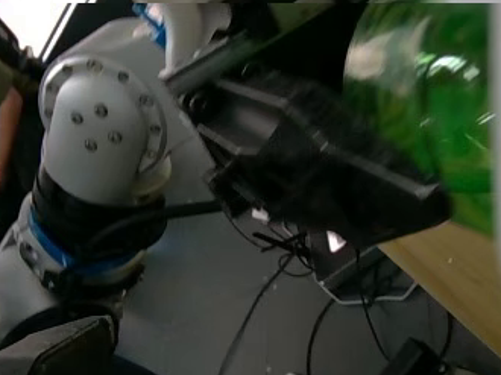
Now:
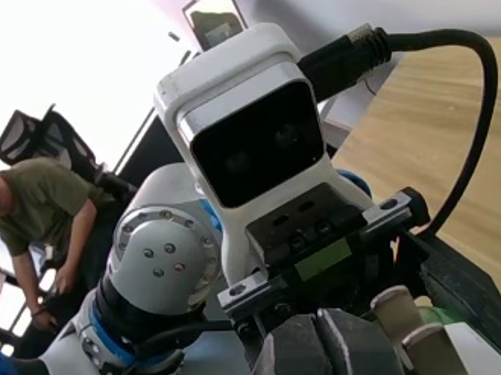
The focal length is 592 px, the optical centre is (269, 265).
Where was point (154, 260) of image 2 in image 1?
[84, 127]
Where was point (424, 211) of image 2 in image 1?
moved
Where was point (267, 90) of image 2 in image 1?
out of view
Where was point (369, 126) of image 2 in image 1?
out of view
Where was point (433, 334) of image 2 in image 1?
moved
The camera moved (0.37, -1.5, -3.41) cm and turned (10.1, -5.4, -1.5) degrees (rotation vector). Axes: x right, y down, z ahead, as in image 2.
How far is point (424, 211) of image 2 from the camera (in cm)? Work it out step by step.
Same point in image 1: it moved, so can't triangulate
Estimated depth: about 19.8 cm
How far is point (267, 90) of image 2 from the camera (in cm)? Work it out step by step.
Same point in image 1: out of view, so can't triangulate
Estimated depth: about 17.3 cm
